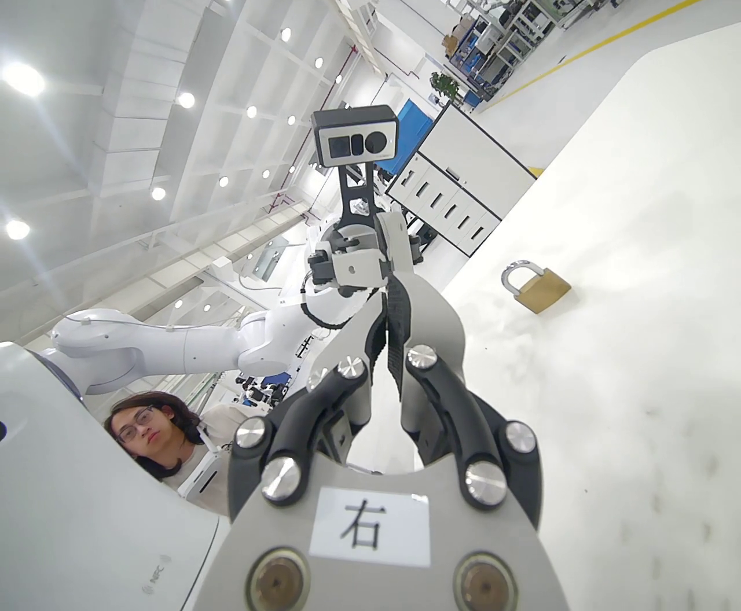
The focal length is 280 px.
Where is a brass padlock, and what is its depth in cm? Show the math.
Pixel: (542, 287)
Edges: (520, 302), (545, 268)
Size in the image = √((545 - 520)² + (302 - 268)²) = 42 px
Physical size ≈ 4.2 cm
Distance = focal length · physical size / size in the image = 280 · 4.2 / 42 = 28.0 cm
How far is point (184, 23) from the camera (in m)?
2.50
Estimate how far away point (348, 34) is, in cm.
500.0
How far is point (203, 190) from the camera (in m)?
4.29
